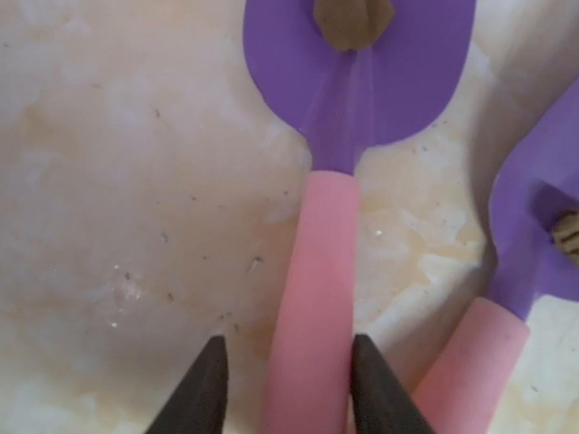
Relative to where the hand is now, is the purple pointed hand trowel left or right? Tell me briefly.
Hmm, right.
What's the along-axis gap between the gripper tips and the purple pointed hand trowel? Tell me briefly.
Estimated 0.050 m.
